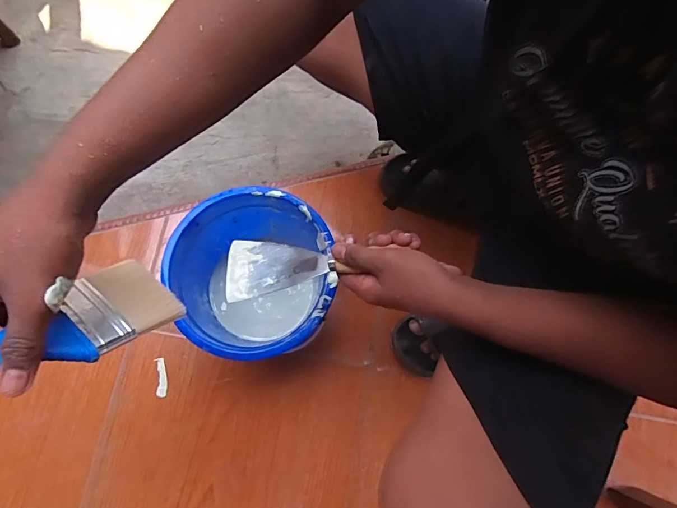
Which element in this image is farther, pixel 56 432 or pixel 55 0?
pixel 55 0

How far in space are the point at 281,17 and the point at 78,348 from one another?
10.89 inches

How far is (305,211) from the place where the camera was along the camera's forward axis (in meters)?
0.572

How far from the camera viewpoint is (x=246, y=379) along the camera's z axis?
2.304 feet

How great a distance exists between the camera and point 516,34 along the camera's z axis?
277mm

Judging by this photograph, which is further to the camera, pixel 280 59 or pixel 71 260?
pixel 280 59

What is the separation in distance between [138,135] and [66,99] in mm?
771

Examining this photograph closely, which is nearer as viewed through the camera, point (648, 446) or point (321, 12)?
point (321, 12)

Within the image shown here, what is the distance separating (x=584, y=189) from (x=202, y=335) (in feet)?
1.459

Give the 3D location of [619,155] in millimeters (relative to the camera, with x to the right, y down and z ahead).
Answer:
(182, -64, 269)

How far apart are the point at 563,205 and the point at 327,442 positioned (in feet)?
1.824

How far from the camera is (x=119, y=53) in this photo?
36.27 inches

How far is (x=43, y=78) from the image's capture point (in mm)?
874

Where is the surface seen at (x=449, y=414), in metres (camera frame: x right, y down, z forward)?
(0.103, 0.148, 0.384)

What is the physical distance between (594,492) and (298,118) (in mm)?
795

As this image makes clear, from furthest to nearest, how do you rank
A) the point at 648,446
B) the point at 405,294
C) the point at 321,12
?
1. the point at 648,446
2. the point at 405,294
3. the point at 321,12

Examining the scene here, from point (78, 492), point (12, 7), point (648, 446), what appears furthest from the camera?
point (12, 7)

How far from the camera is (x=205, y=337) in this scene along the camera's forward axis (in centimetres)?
52.7

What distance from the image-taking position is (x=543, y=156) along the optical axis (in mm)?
316

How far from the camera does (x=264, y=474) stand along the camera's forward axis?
2.192ft

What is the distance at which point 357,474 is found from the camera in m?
0.686

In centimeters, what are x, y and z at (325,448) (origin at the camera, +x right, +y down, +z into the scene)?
(-2.2, 32.2, 68.9)

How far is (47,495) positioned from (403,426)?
22.52 inches
